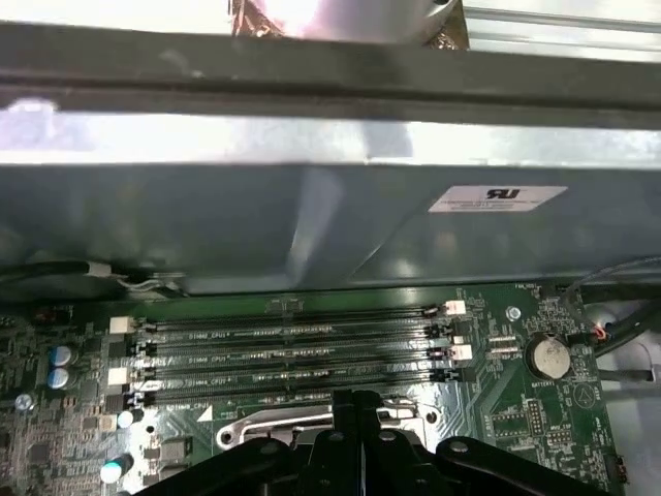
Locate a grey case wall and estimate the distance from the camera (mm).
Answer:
(259, 228), 115 mm

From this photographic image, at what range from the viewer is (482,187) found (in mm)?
95

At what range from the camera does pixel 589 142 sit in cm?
6.2

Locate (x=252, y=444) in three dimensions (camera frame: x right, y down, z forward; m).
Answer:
(-0.020, 0.052, 0.110)

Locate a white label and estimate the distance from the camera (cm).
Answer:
(496, 197), 10.2 cm

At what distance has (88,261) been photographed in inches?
5.47

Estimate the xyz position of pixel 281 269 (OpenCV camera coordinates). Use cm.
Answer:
(-1.9, 0.7, 16.6)

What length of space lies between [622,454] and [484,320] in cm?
10.7

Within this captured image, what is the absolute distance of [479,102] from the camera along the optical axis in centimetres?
6.0

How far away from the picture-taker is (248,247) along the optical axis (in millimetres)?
134

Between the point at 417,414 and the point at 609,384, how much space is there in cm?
12.5

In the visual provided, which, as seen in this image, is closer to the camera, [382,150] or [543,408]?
[382,150]

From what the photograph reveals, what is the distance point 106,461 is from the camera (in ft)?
0.551

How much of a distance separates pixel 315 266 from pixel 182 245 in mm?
49

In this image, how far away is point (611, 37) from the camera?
30.8 centimetres

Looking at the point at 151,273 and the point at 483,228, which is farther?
the point at 151,273

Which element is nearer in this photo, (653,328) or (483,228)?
(483,228)

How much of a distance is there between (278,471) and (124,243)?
7.8 centimetres

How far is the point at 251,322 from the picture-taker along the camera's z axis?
0.191 m
